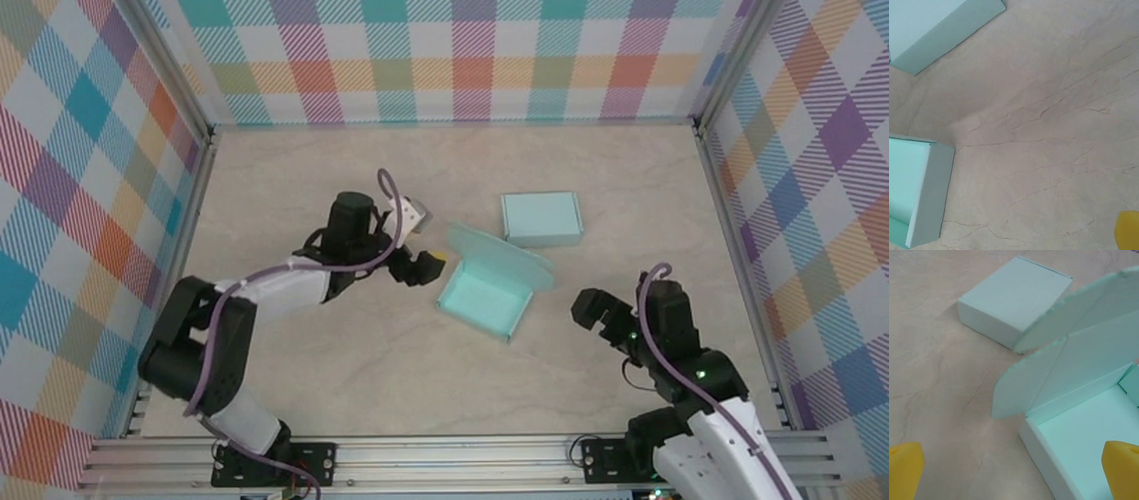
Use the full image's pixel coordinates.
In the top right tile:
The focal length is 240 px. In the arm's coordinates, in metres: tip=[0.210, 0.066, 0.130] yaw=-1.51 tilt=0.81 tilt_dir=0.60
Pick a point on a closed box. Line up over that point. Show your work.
Closed box: at (935, 23)
Where the gripper would land: (1065, 204)
Gap right in the image ≈ -0.115 m
Gap up in the image ≈ 0.187 m
Image right, in the arm's axes = (cos(yaw), sin(yaw)) = (cos(-1.51), sin(-1.51)) = (0.061, -0.998)
Image up, in the arm's axes = (-sin(yaw), cos(yaw)) = (0.998, 0.061)
Move = gap right × image right + gap up × image up = -0.115 × (0.061, -0.998) + 0.187 × (0.998, 0.061) = (0.180, 0.126) m
Goal = tip + move = (0.210, 0.066) + (0.180, 0.126) = (0.390, 0.192) m
Distance to move = √(0.180² + 0.126²) = 0.220 m
Lined up already (within 0.02 m)? 0.220 ≥ 0.02, so no
